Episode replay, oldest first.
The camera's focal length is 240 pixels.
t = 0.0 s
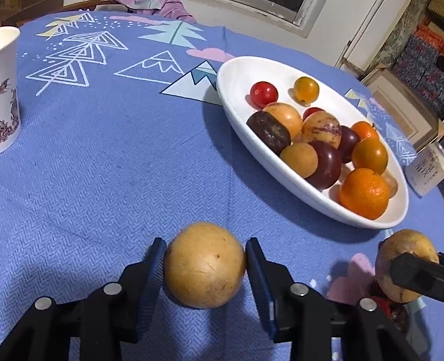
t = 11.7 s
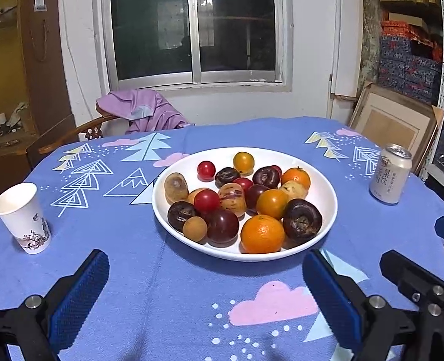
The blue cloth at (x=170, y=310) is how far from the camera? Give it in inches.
Roughly 8.1 inches.
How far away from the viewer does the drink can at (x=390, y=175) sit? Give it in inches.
Roughly 12.5 inches.
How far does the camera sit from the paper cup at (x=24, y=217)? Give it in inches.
Roughly 8.6 inches.
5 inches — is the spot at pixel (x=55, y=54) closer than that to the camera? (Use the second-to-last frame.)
No.
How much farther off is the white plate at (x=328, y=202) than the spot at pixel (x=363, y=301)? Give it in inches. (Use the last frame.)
Roughly 9.6 inches.
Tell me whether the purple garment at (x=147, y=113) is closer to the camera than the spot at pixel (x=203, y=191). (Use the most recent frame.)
No.
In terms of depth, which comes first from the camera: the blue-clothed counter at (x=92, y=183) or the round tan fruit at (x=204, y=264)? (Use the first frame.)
The round tan fruit.
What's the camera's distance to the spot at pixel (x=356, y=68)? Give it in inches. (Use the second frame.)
Roughly 51.4 inches.
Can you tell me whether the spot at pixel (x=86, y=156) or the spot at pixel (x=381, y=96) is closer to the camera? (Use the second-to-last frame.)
The spot at pixel (x=86, y=156).
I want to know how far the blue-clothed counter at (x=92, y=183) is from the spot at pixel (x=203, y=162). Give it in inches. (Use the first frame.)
Roughly 3.3 inches.
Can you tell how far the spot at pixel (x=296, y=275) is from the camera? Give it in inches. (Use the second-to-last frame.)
Roughly 5.9 inches.
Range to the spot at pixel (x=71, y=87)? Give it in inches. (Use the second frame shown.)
Roughly 46.0 inches.
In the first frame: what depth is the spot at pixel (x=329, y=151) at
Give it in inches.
Roughly 6.8 inches.
